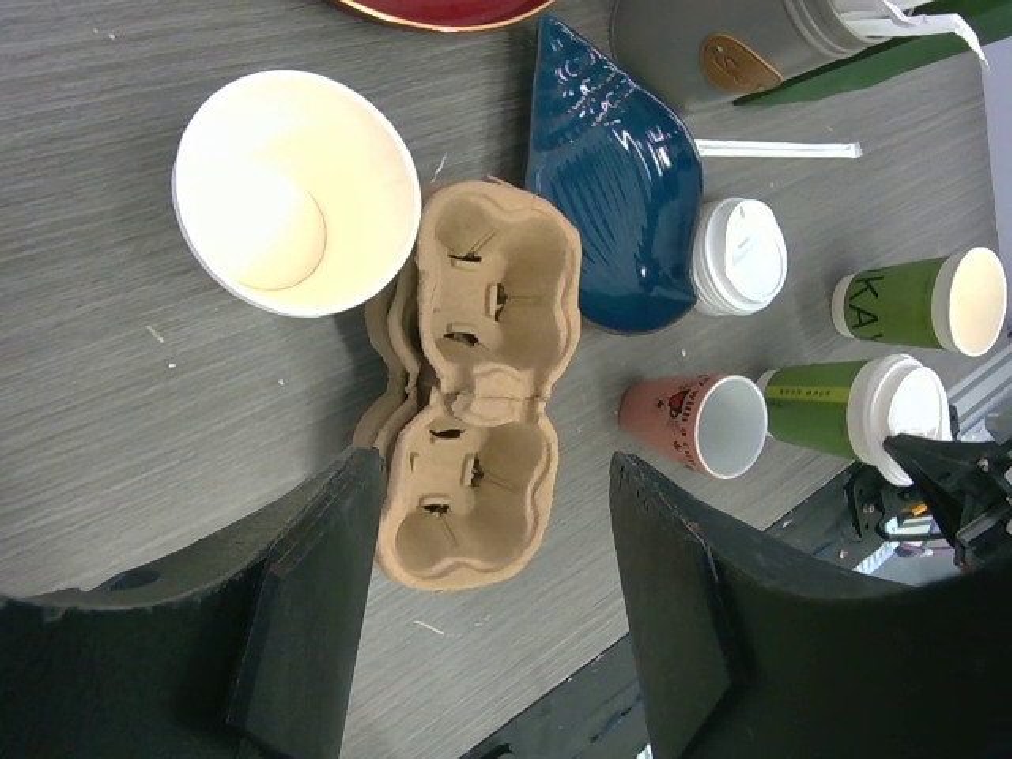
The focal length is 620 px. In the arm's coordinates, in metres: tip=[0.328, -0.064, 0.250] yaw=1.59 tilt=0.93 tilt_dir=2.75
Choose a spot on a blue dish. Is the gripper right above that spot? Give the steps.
Blue dish: at (612, 158)
Where the gripper would land: (305, 396)
Error right in the picture: about 0.200 m
Error up in the picture: about 0.155 m
Picture right, in the arm's axes = (cos(yaw), sin(yaw)) = (cos(1.59), sin(1.59)) = (-0.019, 1.000)
Picture up, in the arm's axes = (-sin(yaw), cos(yaw)) = (-1.000, -0.019)
Move = error right * picture right + error up * picture up = 0.200 * (-0.019, 1.000) + 0.155 * (-1.000, -0.019) = (-0.159, 0.197) m
Target = tip + move = (0.328, -0.064) + (-0.159, 0.197) = (0.169, 0.133) m
Length of the move = sqrt((-0.159)^2 + 0.197^2) = 0.253 m
Lined up (within 0.02 m)? 0.253 >= 0.02, so no
